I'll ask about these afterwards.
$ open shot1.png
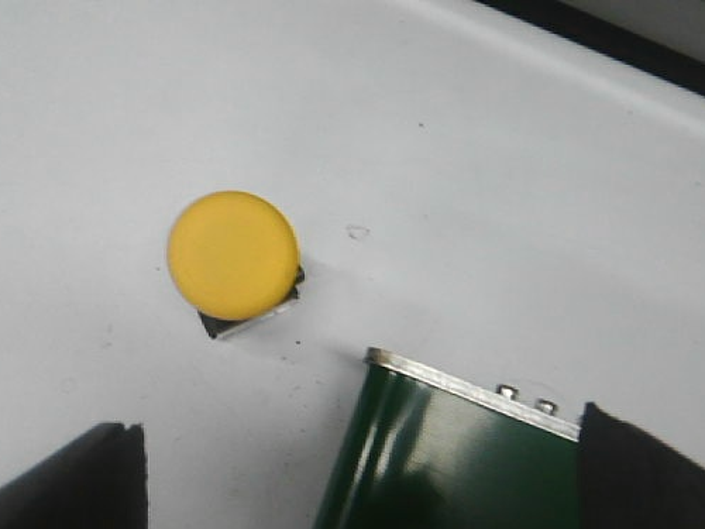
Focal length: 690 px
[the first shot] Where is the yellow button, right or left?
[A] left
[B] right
[A]
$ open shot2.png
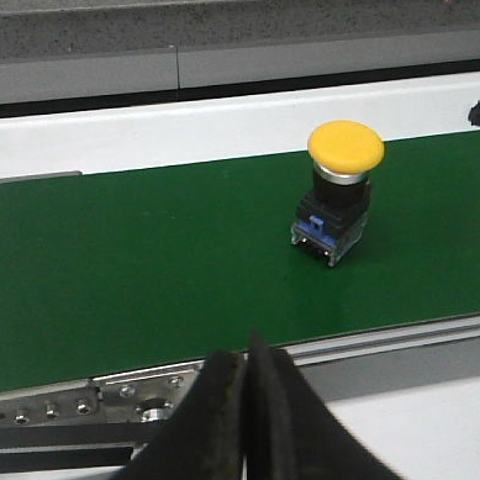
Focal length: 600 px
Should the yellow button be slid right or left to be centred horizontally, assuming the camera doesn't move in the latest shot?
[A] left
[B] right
[A]
